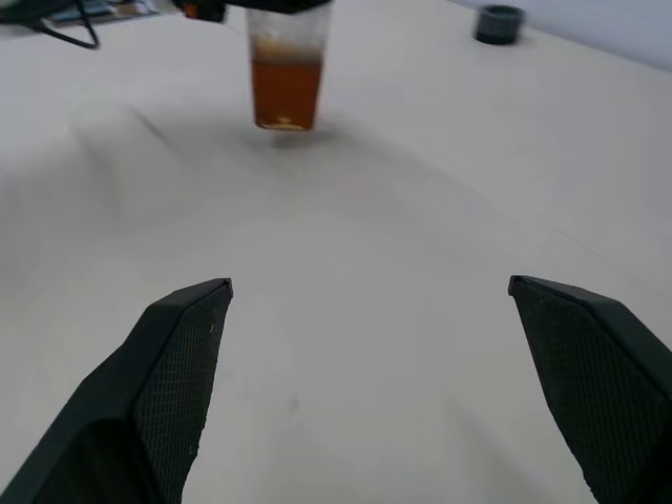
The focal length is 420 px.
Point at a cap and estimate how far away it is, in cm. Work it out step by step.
Pixel: (500, 21)
Endpoints: (477, 19), (519, 30)
Apparent size = sqrt((519 - 477)^2 + (30 - 19)^2) = 43 px
True size ≈ 6.6 cm
Distance from the camera = focal length * true size / apparent size = 420 * 6.6 / 43 = 64.5 cm
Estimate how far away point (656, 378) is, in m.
0.060
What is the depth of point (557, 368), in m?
0.082
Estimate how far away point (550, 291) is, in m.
0.087
